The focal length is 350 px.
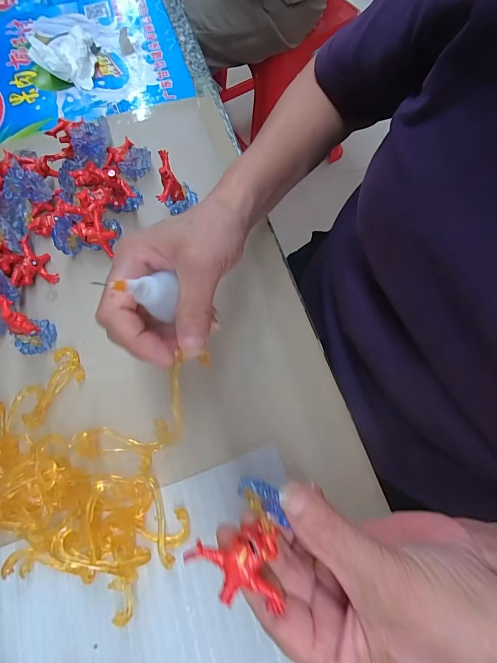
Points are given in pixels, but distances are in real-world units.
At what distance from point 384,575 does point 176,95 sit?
0.46 meters

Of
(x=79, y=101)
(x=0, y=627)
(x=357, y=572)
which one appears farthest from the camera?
(x=79, y=101)

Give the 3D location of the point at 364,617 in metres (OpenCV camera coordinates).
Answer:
(0.048, 0.122, 0.183)

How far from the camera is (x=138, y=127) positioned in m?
0.36

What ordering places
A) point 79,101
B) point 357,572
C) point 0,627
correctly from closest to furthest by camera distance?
point 357,572
point 0,627
point 79,101

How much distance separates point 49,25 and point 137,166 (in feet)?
1.02

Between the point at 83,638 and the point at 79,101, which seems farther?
the point at 79,101

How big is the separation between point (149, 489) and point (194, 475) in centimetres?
3.2

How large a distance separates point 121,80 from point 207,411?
0.40 m

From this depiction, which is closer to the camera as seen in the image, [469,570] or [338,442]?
[469,570]

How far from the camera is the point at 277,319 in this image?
314mm

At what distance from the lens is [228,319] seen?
306 mm

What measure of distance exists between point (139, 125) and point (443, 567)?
43.7 cm

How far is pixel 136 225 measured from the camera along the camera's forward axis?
12.98 inches

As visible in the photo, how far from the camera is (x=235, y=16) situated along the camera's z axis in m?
0.65

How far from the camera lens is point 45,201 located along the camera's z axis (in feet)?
1.02

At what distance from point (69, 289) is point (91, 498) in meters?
0.17

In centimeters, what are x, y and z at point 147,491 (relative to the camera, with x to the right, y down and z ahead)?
(-7.4, 10.8, 26.2)

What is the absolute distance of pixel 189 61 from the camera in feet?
1.33

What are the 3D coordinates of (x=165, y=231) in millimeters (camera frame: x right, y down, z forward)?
(-51, -62, 201)

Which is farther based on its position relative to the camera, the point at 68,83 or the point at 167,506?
the point at 68,83

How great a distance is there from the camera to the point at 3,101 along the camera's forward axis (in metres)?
0.37

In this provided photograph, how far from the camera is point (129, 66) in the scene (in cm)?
38.8
